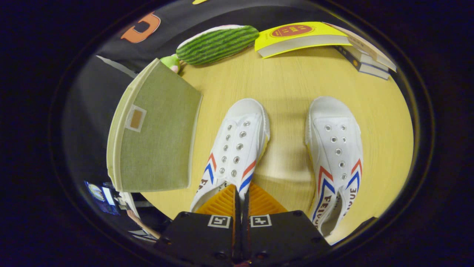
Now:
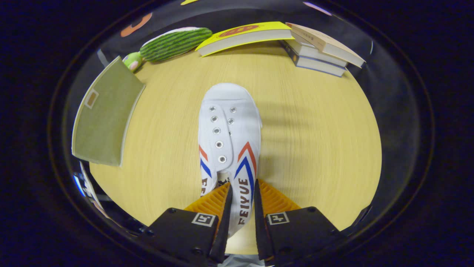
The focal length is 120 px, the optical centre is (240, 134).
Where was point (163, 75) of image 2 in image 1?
[223, 80]
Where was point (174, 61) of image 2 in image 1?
[228, 63]
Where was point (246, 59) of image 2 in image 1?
[315, 62]
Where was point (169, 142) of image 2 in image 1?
[274, 162]
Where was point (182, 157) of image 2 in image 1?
[293, 176]
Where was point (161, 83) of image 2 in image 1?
[226, 89]
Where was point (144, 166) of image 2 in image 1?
hidden
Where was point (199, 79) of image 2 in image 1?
[282, 86]
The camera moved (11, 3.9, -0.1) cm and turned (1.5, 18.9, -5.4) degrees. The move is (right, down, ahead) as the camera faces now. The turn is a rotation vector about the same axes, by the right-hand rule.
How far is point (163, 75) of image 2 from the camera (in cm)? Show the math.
In image 1: (223, 80)
Lens distortion: too large to triangulate
Depth ≈ 25.2 cm
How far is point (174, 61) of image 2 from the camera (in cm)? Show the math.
In image 1: (228, 63)
Lens distortion: too large to triangulate
Depth ≈ 27.3 cm
